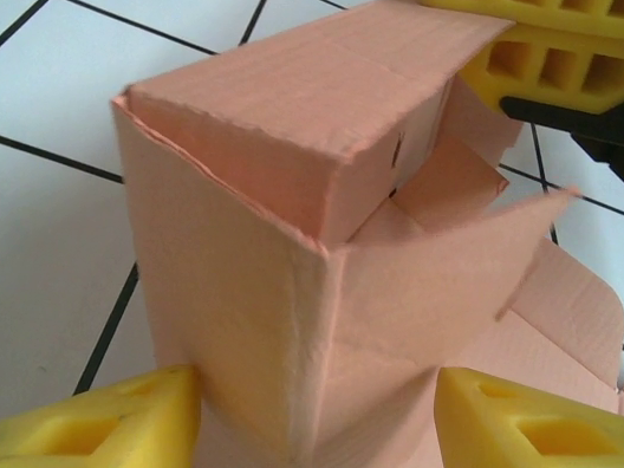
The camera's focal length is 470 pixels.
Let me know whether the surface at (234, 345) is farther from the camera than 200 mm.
Nope

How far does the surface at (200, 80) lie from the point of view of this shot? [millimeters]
70 mm

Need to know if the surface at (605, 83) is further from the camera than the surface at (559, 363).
Nope

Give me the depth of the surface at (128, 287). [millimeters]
171 mm

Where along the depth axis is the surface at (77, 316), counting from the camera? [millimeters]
160 mm

